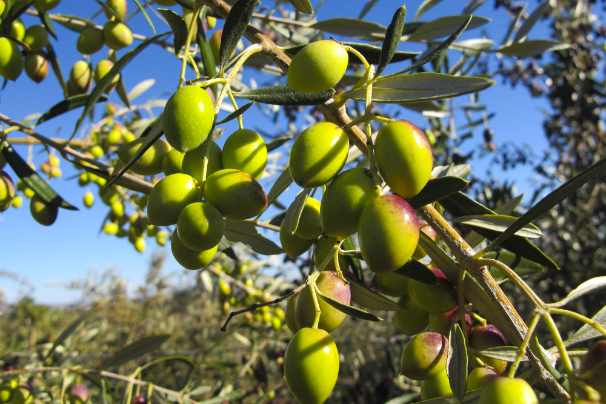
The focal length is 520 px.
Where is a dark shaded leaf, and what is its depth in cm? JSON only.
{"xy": [285, 96], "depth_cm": 18.3}
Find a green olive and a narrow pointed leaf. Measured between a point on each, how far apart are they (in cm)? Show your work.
Green olive: at (388, 233), depth: about 13.8 cm
Narrow pointed leaf: at (420, 88), depth: about 17.7 cm
Offset in the image plane: about 5.1 cm
Depth offset = 17.7 - 13.8 = 3.9 cm
Straight-line distance = sqrt(offset in the image plane^2 + depth offset^2) = sqrt(5.1^2 + 3.9^2) = 6.4 cm
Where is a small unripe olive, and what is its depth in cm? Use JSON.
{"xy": [403, 157], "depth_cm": 14.6}
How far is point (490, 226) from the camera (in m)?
0.203
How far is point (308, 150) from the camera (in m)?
0.159
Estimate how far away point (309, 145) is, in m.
0.160
